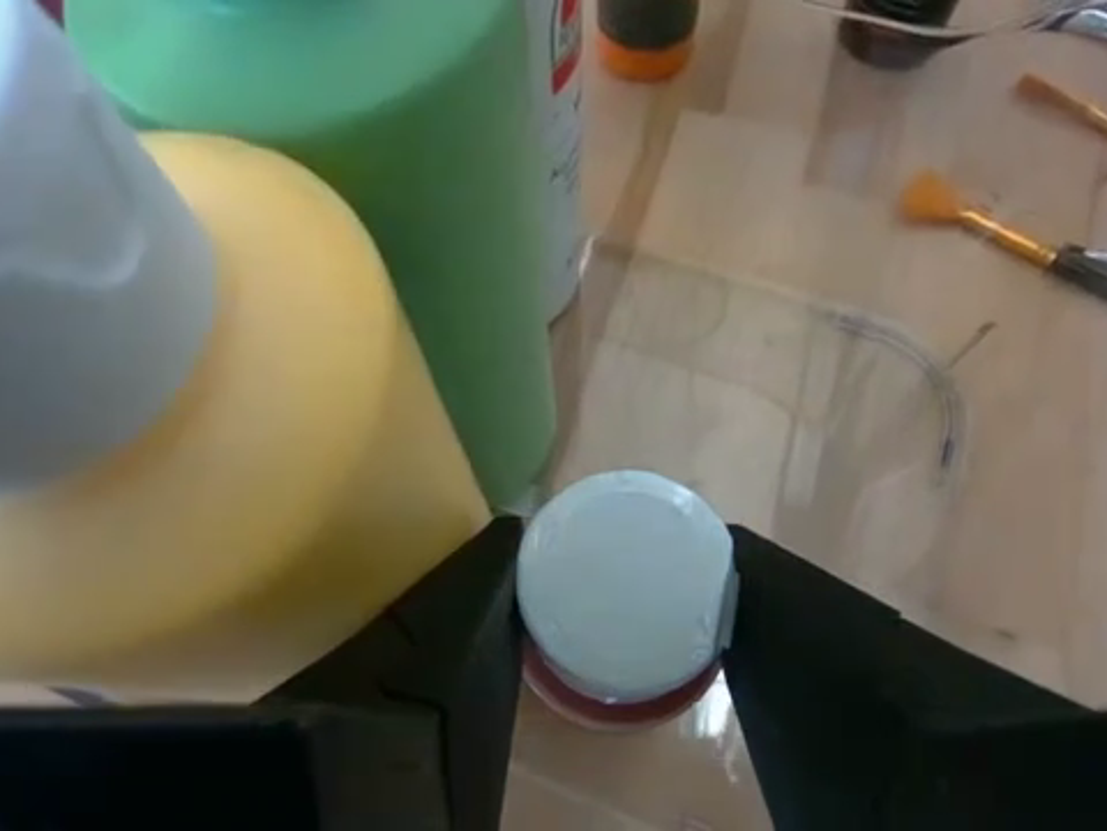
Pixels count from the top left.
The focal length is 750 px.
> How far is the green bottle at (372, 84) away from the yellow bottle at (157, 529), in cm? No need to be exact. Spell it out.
Five centimetres.
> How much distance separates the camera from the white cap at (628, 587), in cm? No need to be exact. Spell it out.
Nine centimetres.
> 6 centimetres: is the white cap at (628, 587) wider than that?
No.
